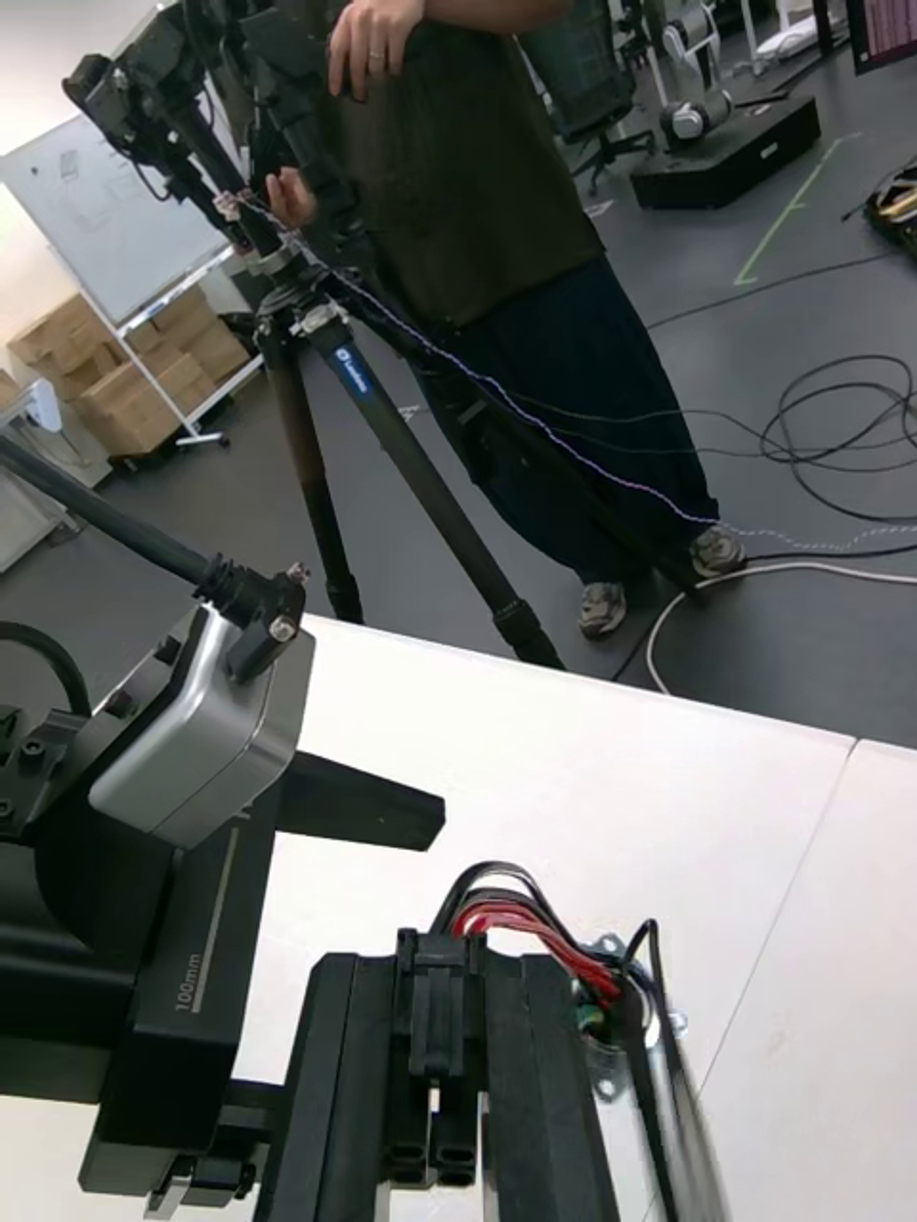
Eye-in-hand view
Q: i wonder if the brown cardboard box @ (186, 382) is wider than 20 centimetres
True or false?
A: true
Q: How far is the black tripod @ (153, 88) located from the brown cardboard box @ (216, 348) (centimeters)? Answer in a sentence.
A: The distance is about 432.6 centimetres.
